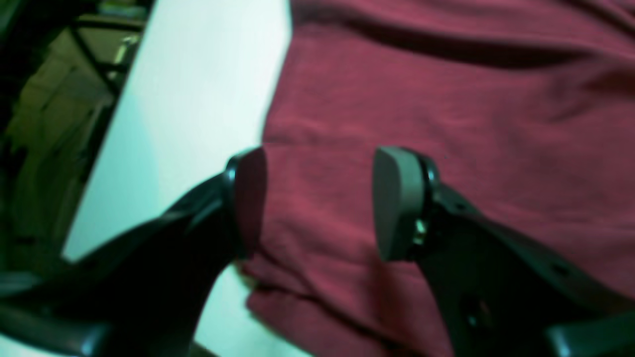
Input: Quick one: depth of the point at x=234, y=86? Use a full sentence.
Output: The camera sees the point at x=234, y=86 at a depth of 9.7 inches.
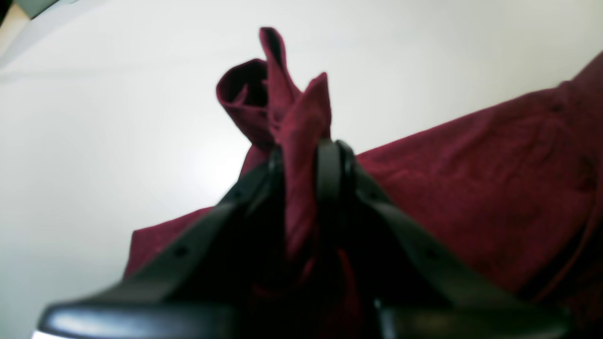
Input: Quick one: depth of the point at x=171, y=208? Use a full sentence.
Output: The camera sees the point at x=171, y=208 at a depth of 8.9 inches.
